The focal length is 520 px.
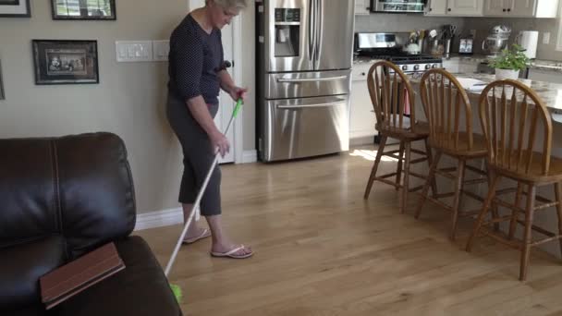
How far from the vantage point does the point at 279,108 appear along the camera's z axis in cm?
450

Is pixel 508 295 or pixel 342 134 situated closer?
pixel 508 295

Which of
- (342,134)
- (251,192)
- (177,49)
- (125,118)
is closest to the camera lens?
(177,49)

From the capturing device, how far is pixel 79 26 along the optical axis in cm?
269

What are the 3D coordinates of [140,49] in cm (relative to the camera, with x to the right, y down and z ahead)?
(-77, -60, 285)

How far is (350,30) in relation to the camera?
15.3 feet

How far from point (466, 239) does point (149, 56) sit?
2.13 m

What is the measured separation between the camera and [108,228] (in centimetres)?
173

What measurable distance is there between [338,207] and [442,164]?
0.79m

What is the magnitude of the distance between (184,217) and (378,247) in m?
1.14

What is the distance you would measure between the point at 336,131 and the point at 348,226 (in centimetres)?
172

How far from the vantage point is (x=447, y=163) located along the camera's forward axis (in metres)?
3.58

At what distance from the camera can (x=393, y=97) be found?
11.0 ft

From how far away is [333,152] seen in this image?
16.1 ft

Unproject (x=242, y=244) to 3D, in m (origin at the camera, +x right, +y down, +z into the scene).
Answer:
(-0.22, 0.50, 3.00)

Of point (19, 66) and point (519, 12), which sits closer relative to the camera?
point (19, 66)

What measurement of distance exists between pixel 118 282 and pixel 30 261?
296 millimetres

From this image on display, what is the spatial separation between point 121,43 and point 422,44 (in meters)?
3.92

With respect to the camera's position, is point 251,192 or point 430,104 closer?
point 430,104

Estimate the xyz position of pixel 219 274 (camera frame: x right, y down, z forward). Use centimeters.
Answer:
(-31, 60, 265)

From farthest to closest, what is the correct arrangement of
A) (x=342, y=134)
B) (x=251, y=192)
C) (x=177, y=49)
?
(x=342, y=134), (x=251, y=192), (x=177, y=49)

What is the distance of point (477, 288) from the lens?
8.34 ft

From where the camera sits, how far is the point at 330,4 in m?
4.46
